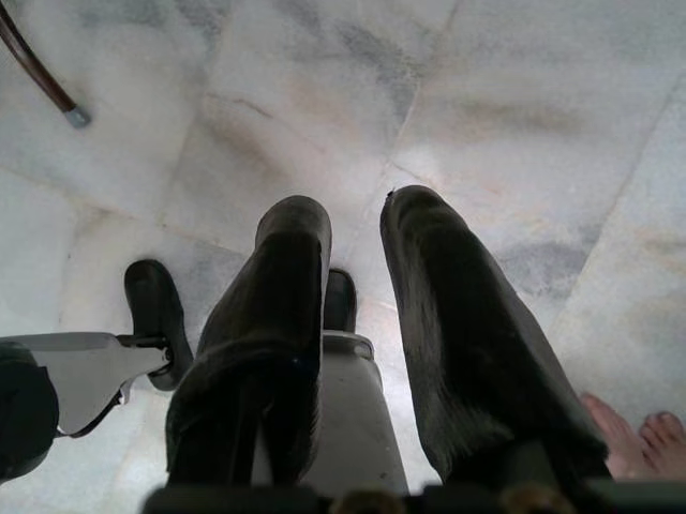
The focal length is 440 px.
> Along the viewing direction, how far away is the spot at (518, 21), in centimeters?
60.8
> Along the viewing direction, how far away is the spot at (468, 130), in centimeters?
61.8
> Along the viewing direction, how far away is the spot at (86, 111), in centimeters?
62.3
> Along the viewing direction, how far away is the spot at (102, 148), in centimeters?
62.8
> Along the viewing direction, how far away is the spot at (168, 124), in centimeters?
62.4
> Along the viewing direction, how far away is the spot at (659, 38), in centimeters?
61.0
